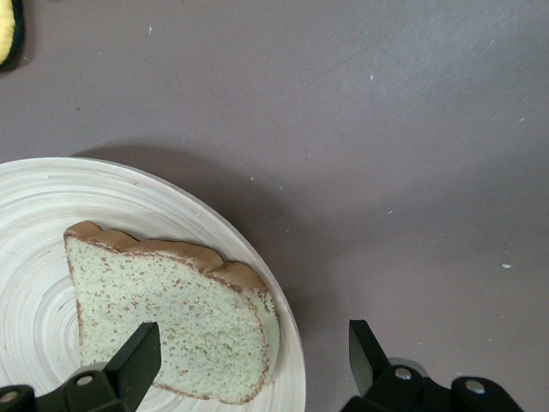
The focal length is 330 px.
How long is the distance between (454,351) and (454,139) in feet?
0.475

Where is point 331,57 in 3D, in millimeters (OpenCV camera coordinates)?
(33, -91, 201)

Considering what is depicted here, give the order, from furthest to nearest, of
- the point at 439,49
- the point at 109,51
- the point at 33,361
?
the point at 33,361, the point at 109,51, the point at 439,49

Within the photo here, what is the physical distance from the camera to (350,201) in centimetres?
21.6

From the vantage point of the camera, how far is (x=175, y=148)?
22.3 cm

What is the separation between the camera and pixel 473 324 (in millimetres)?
223

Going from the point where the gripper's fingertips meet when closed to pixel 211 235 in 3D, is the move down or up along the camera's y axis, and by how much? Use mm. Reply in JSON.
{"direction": "up", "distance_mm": 43}

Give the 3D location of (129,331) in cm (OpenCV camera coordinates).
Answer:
(-9.3, 7.8, 20.8)

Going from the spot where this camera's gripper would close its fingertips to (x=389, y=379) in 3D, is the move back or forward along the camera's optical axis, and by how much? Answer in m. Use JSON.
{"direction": "back", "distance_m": 0.062}

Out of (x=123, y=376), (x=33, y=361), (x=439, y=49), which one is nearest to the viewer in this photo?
(x=123, y=376)

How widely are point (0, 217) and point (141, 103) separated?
0.386 feet

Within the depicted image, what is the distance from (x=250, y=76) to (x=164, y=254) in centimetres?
12.1

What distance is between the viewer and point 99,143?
229 mm

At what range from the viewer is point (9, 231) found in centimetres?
21.9

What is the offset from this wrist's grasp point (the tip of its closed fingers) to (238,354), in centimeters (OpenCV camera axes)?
(-1.2, 2.8, 3.4)

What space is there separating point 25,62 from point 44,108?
3.2 centimetres

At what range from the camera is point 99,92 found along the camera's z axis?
222 mm

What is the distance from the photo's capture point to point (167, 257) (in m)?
0.188

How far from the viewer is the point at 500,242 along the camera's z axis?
0.210 m

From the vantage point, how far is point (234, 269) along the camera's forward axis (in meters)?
0.190

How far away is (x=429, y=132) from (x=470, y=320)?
5.10 inches

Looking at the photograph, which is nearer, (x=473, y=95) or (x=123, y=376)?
(x=123, y=376)

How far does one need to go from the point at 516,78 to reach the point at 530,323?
0.157 metres

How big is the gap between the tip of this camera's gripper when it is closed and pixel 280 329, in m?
0.040

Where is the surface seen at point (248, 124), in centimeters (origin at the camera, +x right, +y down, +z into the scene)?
(-1.8, -5.3, 21.5)

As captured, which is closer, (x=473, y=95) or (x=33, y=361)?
(x=473, y=95)

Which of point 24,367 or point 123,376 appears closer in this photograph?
point 123,376
